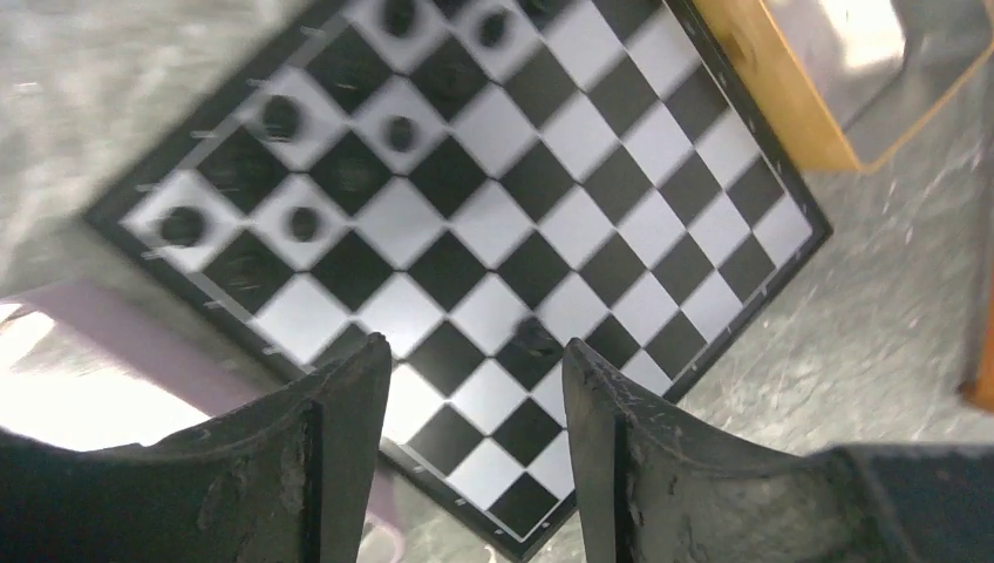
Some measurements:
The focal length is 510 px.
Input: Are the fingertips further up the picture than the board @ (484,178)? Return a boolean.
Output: False
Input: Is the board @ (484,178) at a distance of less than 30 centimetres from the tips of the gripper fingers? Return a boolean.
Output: True
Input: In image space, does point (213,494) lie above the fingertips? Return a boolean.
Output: False
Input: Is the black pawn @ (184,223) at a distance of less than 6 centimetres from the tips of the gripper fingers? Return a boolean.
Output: False
